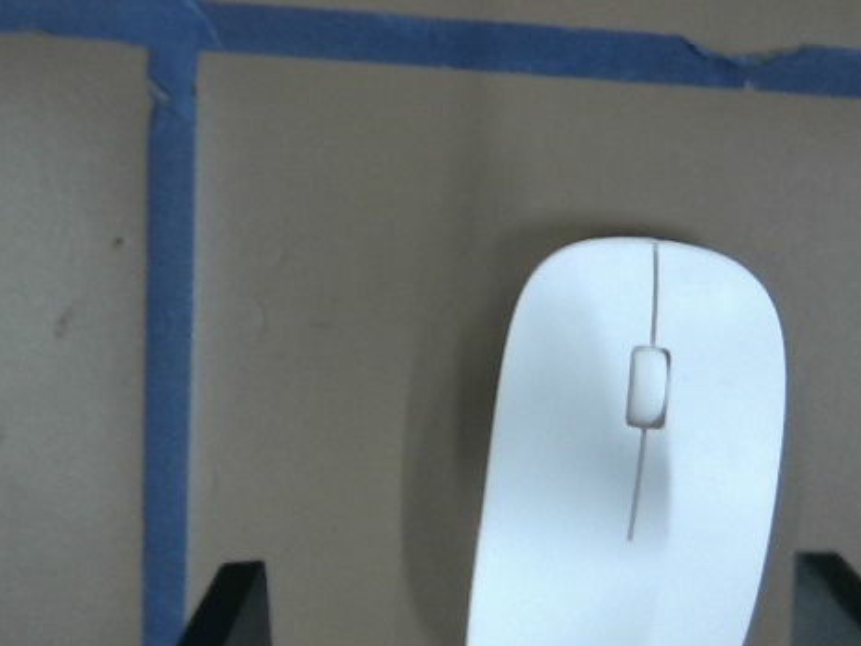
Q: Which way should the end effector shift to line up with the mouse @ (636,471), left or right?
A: right
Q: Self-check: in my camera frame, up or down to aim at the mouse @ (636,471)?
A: up
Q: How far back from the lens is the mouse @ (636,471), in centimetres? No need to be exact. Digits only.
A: 17
